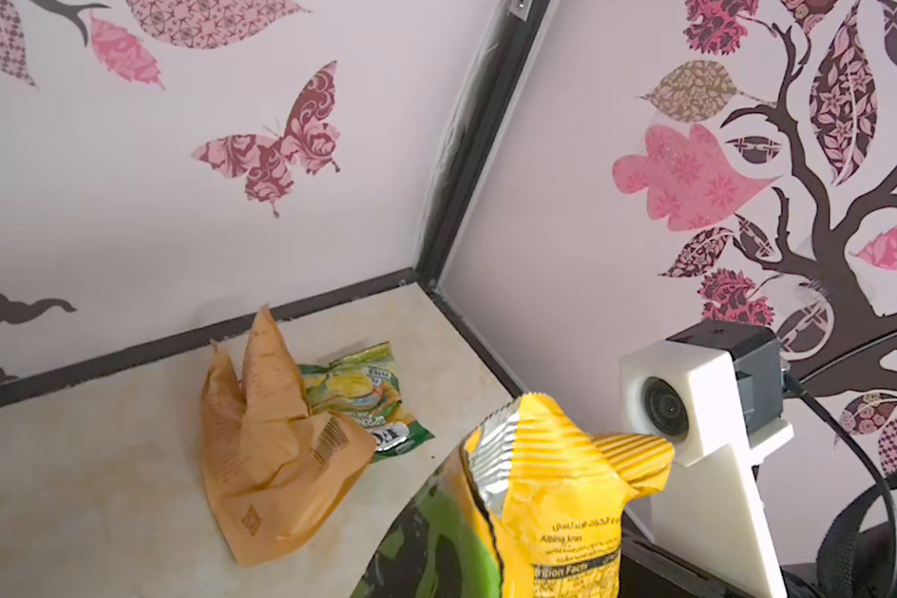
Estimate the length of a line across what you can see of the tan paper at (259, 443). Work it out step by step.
True size: about 18.3 cm
Edge pixels: (207, 379), (322, 521)
Size in the image = sqrt((322 - 207)^2 + (521 - 379)^2) = 183 px
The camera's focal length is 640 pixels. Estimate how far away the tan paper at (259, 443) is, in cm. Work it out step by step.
Depth = focal length * true size / size in the image = 640 * 18.3 / 183 = 64.0 cm
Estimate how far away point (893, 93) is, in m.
0.548
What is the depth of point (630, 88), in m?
0.719
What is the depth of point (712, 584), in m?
0.208
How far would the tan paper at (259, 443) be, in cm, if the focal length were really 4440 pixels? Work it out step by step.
Depth = focal length * true size / size in the image = 4440 * 18.3 / 183 = 444.0 cm
